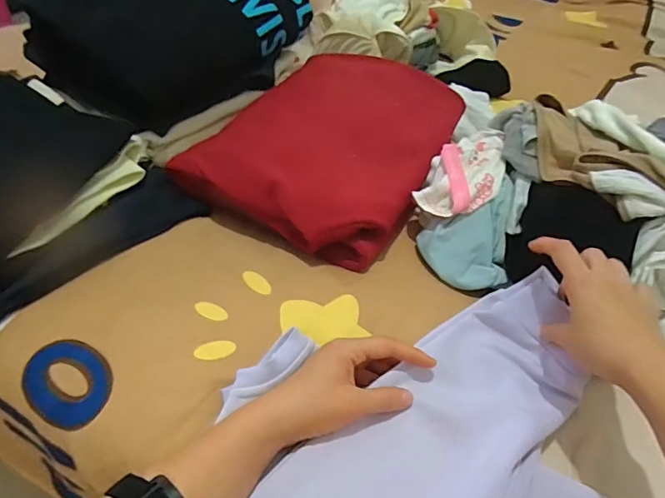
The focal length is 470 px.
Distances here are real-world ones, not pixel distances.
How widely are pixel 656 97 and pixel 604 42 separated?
0.22m

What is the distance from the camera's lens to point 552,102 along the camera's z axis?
546 mm

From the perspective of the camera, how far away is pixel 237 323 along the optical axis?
0.46m

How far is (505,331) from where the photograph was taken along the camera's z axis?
46.4cm

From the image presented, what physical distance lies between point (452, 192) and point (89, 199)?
390 millimetres

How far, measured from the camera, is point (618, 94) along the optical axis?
883mm

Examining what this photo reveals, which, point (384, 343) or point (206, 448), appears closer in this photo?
point (206, 448)

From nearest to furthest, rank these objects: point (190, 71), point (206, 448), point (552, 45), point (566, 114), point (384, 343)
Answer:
point (206, 448) → point (384, 343) → point (566, 114) → point (190, 71) → point (552, 45)

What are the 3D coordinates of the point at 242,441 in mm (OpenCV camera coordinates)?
(-67, 143, 348)

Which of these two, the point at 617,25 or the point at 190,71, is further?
the point at 617,25

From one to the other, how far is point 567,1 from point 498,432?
3.985 ft

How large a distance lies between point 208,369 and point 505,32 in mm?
975

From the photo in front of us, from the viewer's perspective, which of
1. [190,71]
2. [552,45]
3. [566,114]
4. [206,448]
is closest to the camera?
[206,448]

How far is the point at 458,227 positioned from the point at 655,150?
199mm

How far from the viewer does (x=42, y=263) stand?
0.46 meters

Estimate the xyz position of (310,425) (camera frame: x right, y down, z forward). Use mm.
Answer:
(-18, 141, 376)

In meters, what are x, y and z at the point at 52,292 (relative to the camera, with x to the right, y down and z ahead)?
(-0.275, 0.043, 0.464)

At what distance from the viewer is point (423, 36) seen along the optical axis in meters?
0.82

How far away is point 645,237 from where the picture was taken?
1.456ft

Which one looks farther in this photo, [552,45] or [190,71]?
[552,45]

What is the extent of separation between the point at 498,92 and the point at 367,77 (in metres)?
0.30

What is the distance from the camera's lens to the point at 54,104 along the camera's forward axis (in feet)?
1.80

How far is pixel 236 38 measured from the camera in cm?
62.3
